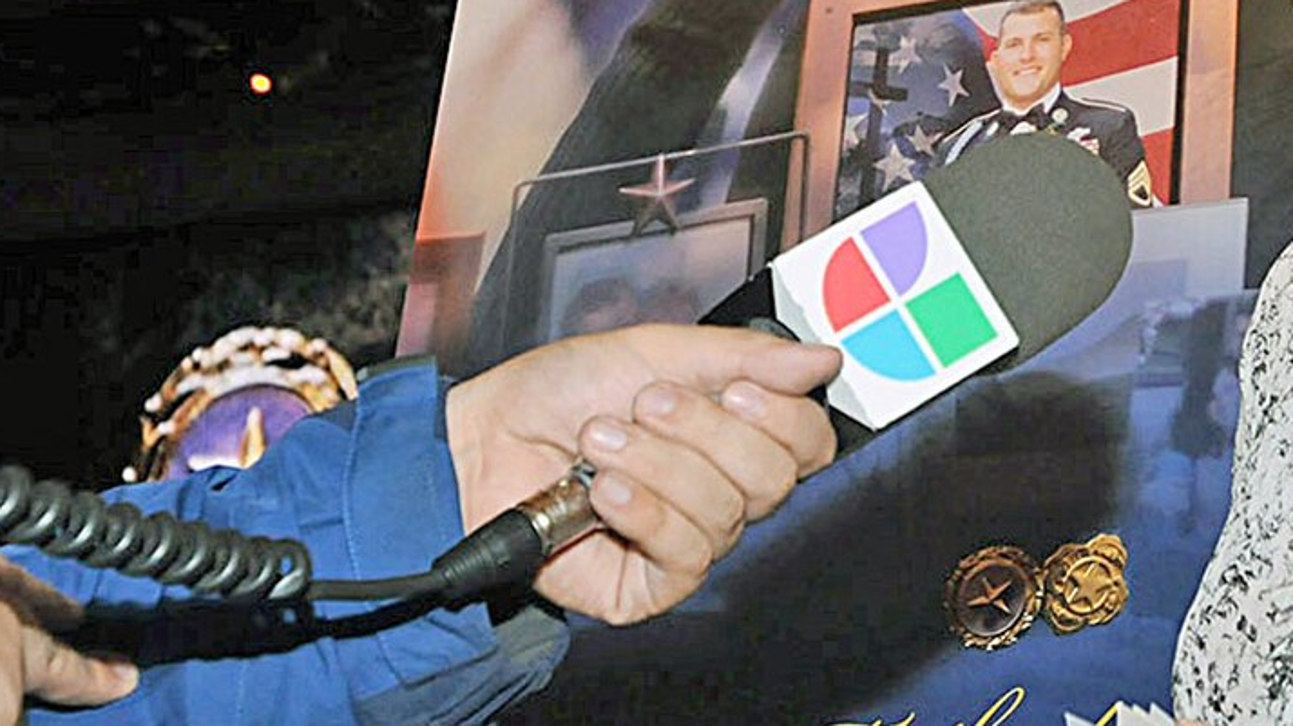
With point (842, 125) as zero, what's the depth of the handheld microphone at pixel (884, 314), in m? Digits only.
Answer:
-0.54
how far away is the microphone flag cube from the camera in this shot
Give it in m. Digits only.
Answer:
1.27
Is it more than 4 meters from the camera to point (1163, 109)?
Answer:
no
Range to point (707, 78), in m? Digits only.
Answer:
1.87
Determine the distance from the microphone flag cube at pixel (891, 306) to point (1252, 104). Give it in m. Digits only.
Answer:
0.45
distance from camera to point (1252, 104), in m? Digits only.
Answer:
1.69
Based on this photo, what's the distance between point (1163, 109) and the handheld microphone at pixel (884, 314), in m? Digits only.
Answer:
0.46
